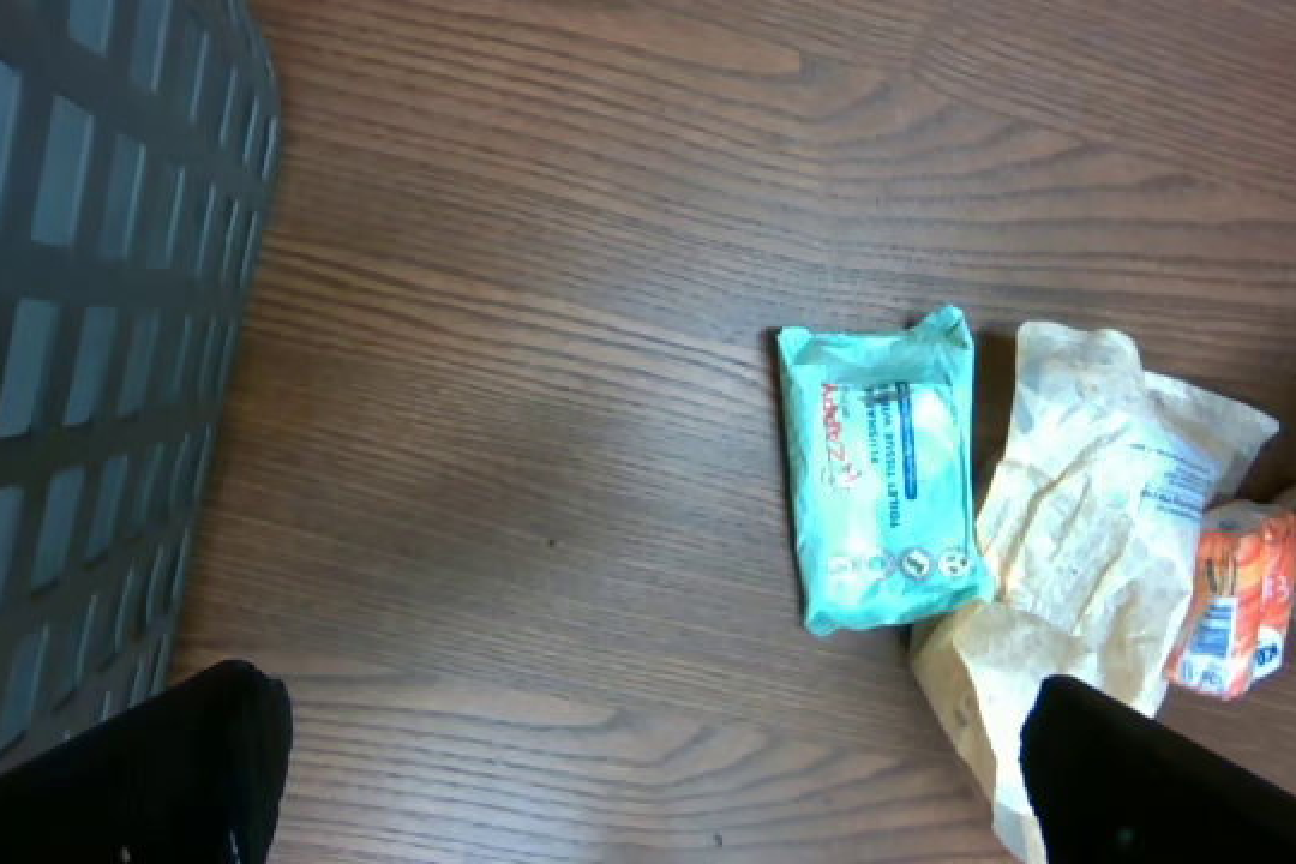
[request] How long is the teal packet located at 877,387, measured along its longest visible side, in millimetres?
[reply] Estimated 119 mm.
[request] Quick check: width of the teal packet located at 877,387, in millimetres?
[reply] 70 mm or so.
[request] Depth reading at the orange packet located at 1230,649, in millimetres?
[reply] The orange packet located at 1230,649 sits about 309 mm away.
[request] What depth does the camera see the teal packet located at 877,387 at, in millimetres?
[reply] Maybe 306 mm.
